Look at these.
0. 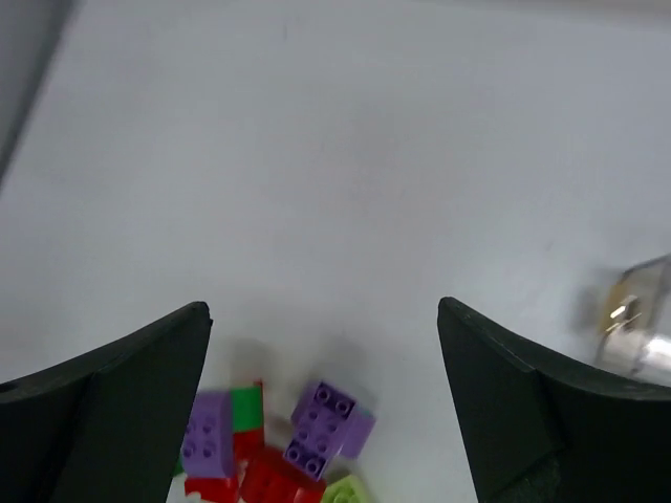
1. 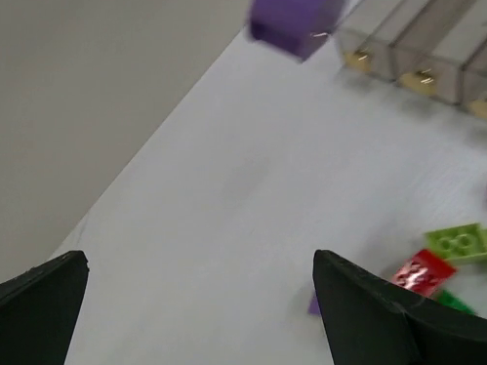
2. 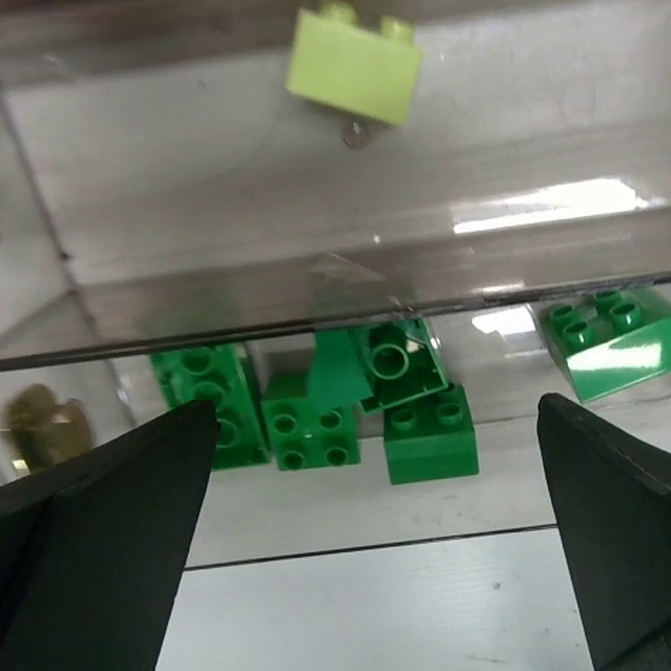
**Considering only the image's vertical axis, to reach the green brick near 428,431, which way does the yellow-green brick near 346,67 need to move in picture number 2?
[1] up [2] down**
[2] down

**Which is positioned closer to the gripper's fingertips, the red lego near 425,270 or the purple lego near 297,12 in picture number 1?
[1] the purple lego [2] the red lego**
[1] the purple lego

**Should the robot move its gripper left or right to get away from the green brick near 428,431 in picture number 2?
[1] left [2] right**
[1] left

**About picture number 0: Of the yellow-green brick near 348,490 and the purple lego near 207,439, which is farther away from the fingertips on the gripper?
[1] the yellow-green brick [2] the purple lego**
[1] the yellow-green brick

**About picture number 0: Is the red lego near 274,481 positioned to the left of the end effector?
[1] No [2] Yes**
[2] Yes

